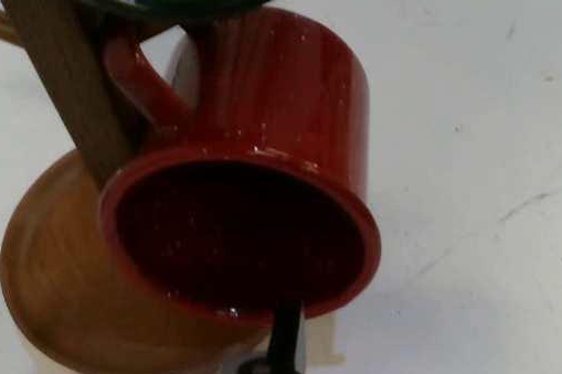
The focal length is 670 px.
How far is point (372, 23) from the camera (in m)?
0.427
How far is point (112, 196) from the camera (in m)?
0.214
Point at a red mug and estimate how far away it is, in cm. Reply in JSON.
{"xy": [236, 214], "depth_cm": 28.8}
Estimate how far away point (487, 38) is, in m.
0.412
